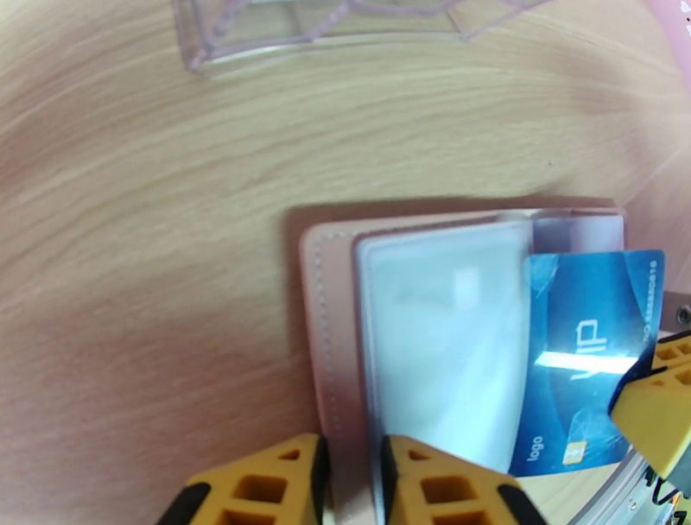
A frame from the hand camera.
* **nearer to lens (the blue credit card at (587, 337) / pixel (206, 490)):** Pixel (206, 490).
* **measured depth of pixel (98, 439):** 7.1cm.
* **Euclidean distance pixel (337, 96) to the blue credit card at (587, 337):** 10.5cm.
* **lens-to-pixel (541, 366) distance:** 10.2cm.
